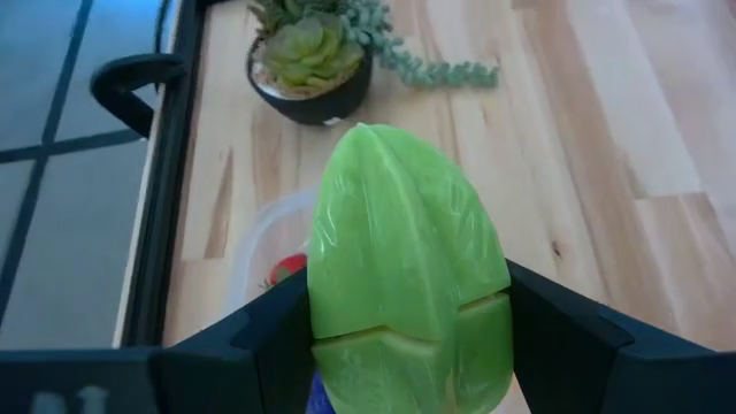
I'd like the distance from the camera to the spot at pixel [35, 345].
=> approx. 128.5 cm
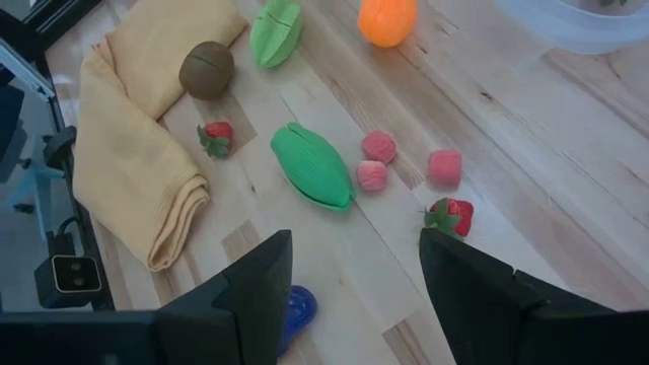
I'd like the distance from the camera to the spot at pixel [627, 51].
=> approx. 25.8 cm
